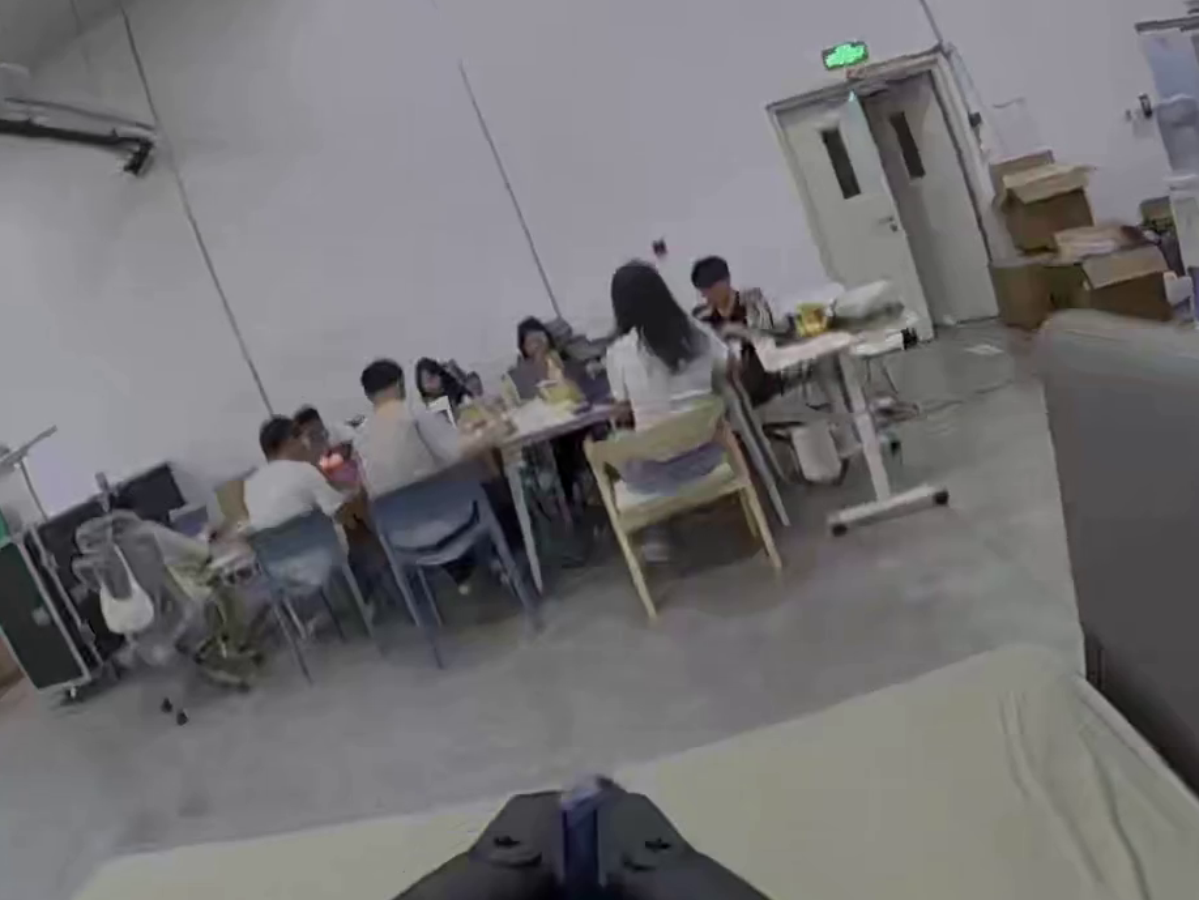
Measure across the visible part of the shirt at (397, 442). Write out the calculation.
Physical span ≈ 41.9 cm
Endpoints: (356, 456), (449, 425)
Span in pixels = sqrt((449 - 356)^2 + (456 - 425)^2) = 98 px
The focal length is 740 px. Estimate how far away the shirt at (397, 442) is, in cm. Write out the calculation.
Distance = focal length * physical span / span in pixels = 740 * 41.9 / 98 = 316.4 cm
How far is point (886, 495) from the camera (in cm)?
279.5
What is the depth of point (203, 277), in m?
5.70
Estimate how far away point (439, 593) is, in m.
3.96
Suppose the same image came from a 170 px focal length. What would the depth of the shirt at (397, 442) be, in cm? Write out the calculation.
Distance = focal length * physical span / span in pixels = 170 * 41.9 / 98 = 72.7 cm
